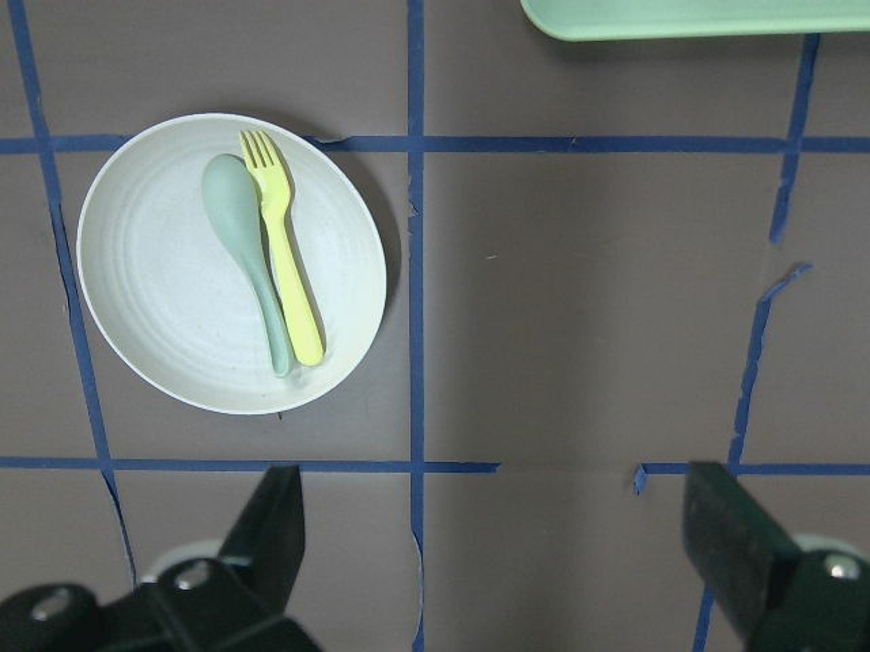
Tell me the width of the plate in the real world. 19.8 cm
